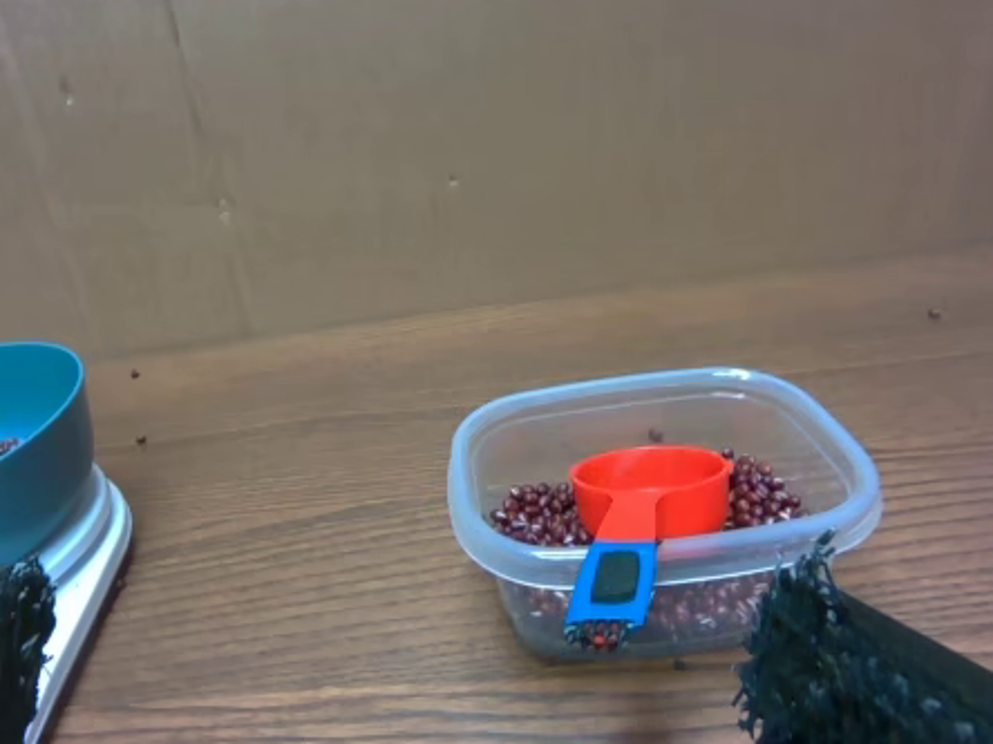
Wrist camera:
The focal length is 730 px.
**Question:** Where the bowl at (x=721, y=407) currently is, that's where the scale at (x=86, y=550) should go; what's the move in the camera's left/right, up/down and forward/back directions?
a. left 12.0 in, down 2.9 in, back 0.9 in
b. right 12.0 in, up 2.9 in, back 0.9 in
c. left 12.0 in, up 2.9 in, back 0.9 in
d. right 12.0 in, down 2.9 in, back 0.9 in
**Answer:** b

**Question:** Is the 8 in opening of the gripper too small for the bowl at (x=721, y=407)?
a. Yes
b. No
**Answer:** b

